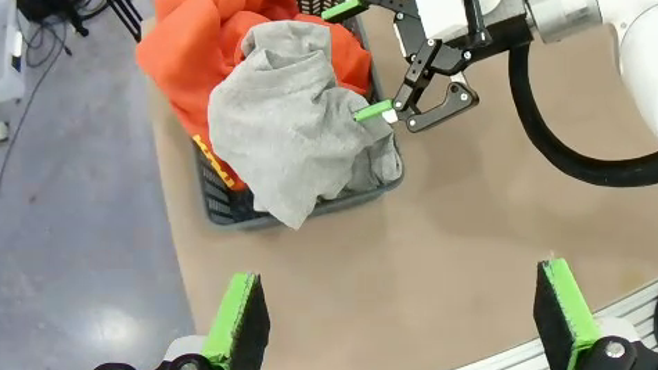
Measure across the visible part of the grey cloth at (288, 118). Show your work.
Real span ≈ 18.6 cm
Endpoints: (241, 43), (337, 194)
Apparent span = √((337 - 241)² + (194 - 43)²) = 179 px
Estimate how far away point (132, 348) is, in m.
1.287
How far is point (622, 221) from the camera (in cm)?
68.5
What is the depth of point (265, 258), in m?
0.610
